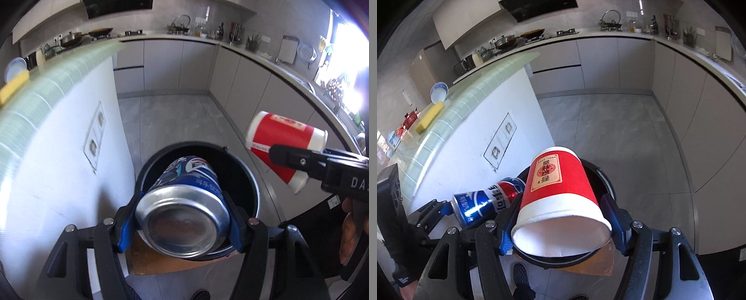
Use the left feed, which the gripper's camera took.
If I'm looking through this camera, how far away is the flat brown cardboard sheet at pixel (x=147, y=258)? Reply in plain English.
The depth of the flat brown cardboard sheet at pixel (x=147, y=258) is 13.4 inches.

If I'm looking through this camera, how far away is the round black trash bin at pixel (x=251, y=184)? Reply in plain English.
The depth of the round black trash bin at pixel (x=251, y=184) is 10.2 inches.

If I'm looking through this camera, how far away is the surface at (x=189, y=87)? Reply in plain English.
The depth of the surface at (x=189, y=87) is 65.7 inches.

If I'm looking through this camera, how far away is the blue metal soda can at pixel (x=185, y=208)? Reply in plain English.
The depth of the blue metal soda can at pixel (x=185, y=208) is 2.9 inches.

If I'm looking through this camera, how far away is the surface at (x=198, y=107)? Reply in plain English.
The depth of the surface at (x=198, y=107) is 62.5 inches.

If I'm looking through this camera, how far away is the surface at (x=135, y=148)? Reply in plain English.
The depth of the surface at (x=135, y=148) is 43.9 inches.

